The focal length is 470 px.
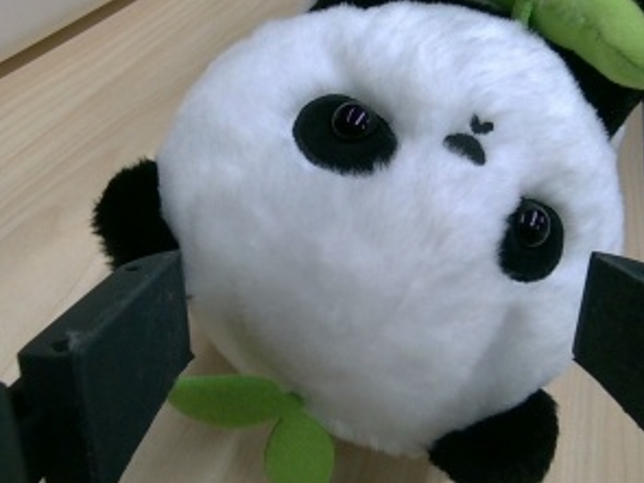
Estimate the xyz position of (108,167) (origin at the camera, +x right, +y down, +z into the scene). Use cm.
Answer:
(-9.4, -3.3, 21.0)

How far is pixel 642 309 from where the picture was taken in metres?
0.068

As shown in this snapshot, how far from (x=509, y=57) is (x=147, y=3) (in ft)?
0.843

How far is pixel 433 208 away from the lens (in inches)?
3.90

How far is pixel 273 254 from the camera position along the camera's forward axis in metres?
0.104

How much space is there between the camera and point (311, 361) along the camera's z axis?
0.108 m

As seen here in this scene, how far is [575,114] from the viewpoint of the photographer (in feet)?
0.343

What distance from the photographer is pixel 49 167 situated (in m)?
0.205

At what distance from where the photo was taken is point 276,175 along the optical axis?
0.104 meters

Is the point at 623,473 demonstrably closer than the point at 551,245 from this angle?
No

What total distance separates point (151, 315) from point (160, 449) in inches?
3.82

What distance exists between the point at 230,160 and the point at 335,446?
0.346 ft

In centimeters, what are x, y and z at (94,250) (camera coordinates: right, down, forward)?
(-8.8, 0.3, 18.6)

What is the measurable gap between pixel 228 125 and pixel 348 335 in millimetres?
52

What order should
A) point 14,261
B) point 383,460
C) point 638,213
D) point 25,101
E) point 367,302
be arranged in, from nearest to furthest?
point 367,302 < point 383,460 < point 14,261 < point 25,101 < point 638,213

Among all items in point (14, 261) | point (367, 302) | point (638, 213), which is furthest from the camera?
point (638, 213)

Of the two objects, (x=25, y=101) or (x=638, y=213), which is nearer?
(x=25, y=101)

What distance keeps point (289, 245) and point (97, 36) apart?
228 mm

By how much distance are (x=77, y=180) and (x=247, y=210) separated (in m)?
0.136

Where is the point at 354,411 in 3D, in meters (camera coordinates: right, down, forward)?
(0.008, 0.040, 0.111)

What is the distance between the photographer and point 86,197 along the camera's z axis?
0.199 metres

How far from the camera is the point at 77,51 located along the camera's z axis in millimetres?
252

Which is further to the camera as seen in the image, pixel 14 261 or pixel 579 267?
pixel 14 261
